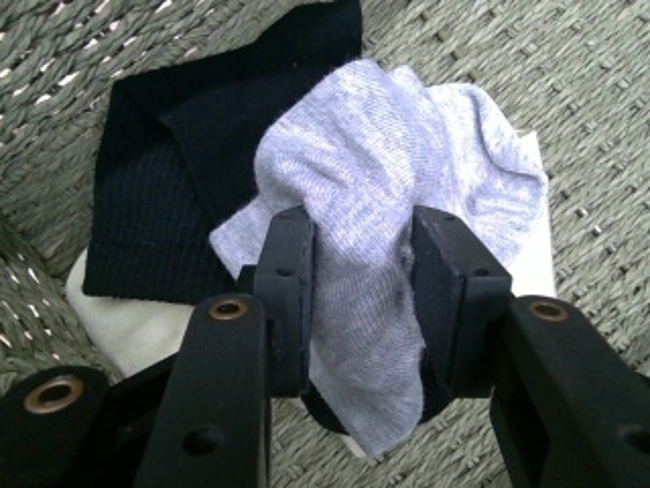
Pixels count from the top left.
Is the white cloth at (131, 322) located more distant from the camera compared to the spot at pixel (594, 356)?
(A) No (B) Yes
(B)
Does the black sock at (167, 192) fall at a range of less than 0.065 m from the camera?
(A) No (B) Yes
(A)
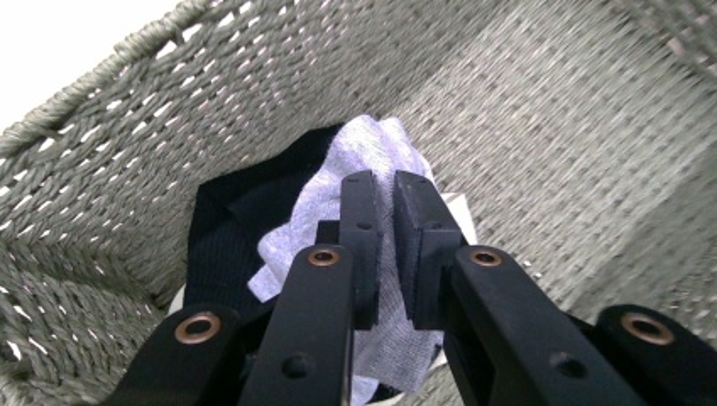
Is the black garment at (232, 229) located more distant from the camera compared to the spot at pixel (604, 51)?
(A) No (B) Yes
(A)
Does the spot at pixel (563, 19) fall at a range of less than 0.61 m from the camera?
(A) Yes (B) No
(A)
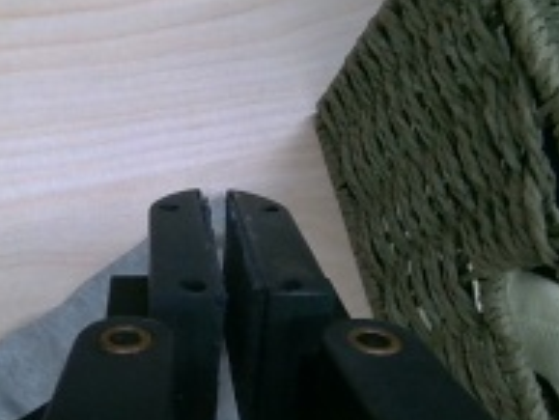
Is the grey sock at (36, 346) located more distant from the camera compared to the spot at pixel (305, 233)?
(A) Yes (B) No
(B)
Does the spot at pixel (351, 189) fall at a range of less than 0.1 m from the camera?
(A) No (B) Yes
(A)
